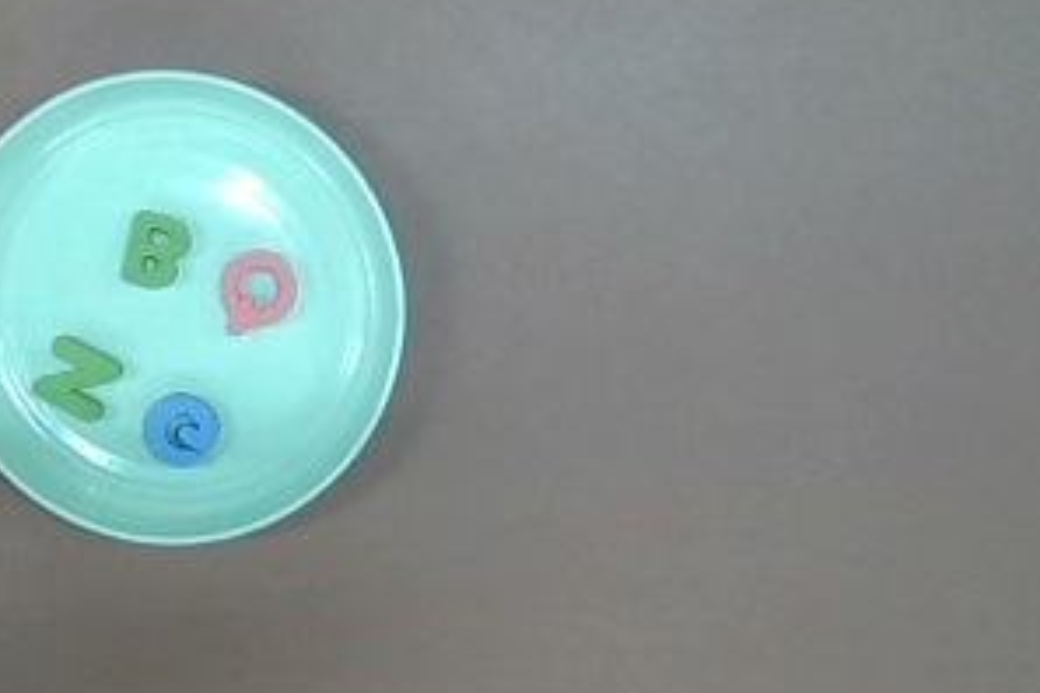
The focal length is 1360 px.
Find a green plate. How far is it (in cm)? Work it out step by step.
Pixel: (169, 292)
Opposite edges: (168, 75), (168, 544)
Apparent size = 544 - 75 = 469 px
Physical size ≈ 19.8 cm
Distance from the camera = focal length × physical size / apparent size = 1360 × 19.8 / 469 = 57.4 cm
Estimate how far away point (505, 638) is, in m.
0.618
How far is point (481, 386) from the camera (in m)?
0.598
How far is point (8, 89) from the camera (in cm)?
57.8
